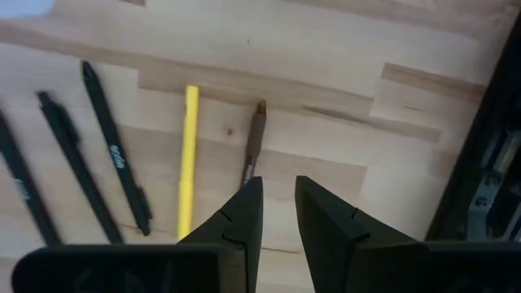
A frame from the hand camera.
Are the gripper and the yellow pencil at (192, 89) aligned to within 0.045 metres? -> No
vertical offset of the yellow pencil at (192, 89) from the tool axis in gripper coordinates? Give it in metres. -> 0.026 up
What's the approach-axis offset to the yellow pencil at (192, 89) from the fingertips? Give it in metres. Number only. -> 0.102
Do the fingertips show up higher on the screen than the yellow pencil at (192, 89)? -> No
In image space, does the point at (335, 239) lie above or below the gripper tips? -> Below
